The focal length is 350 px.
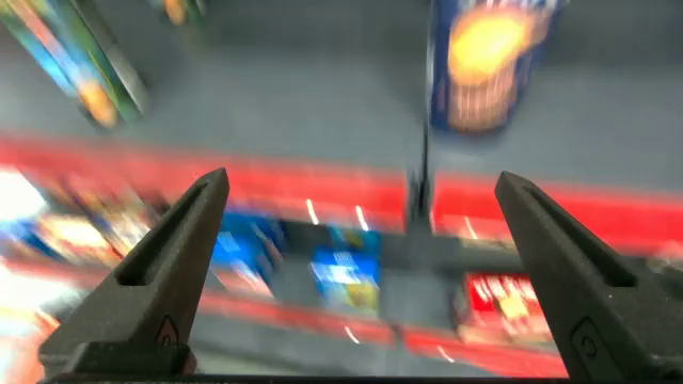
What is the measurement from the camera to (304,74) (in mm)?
355

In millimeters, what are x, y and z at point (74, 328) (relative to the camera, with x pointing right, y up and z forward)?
(-50, -26, 64)

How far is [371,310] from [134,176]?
0.422 m

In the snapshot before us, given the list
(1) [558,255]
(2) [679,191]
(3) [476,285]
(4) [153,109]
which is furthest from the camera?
(3) [476,285]

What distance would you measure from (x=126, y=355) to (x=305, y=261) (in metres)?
0.615

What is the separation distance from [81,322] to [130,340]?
0.038ft

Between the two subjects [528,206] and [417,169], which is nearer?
[528,206]

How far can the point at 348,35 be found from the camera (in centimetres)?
38.3

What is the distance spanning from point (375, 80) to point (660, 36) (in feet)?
0.889

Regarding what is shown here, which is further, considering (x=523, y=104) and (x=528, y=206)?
(x=523, y=104)

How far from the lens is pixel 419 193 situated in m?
0.286

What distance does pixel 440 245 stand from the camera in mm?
647

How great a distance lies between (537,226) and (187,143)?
30.0 centimetres

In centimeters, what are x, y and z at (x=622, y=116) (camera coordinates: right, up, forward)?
(22.8, 6.0, 27.8)

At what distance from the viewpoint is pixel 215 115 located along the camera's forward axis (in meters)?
0.335

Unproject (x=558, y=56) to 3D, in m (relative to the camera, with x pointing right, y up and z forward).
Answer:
(0.207, 0.128, 0.326)

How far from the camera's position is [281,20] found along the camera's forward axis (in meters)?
0.413

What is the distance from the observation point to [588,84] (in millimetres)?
302

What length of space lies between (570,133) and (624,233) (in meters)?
0.085

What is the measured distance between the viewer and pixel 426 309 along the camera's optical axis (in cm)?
59.1

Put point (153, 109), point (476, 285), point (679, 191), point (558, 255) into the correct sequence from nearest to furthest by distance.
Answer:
1. point (558, 255)
2. point (679, 191)
3. point (153, 109)
4. point (476, 285)

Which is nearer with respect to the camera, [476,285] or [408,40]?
[408,40]

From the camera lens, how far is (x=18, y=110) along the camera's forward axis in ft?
1.216
